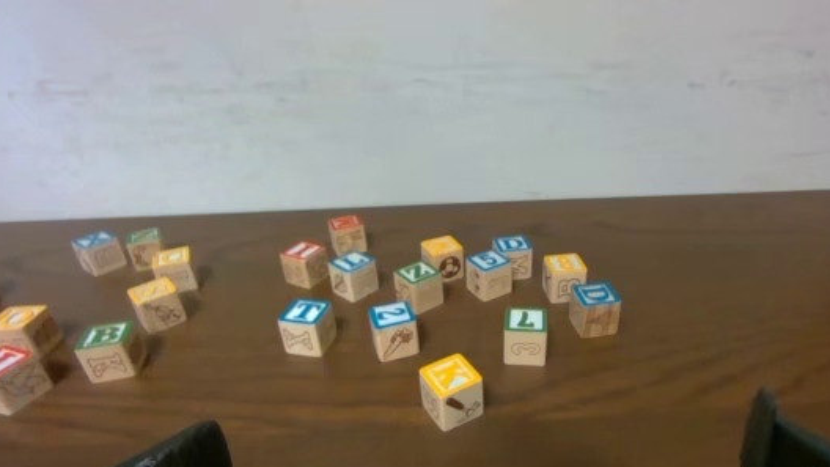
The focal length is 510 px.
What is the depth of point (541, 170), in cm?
61.0
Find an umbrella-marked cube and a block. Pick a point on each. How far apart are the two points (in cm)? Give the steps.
Umbrella-marked cube: pixel (16, 379), depth ≈ 32.9 cm
Block: pixel (448, 378), depth ≈ 30.8 cm
Offset across the image ≈ 28.3 cm
Depth offset = 32.9 − 30.8 = 2.1 cm
Straight-line distance = √(offset across the image² + depth offset²) = √(28.3² + 2.1²) = 28.4 cm
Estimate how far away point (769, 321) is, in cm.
40.5
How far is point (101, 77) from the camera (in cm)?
52.5
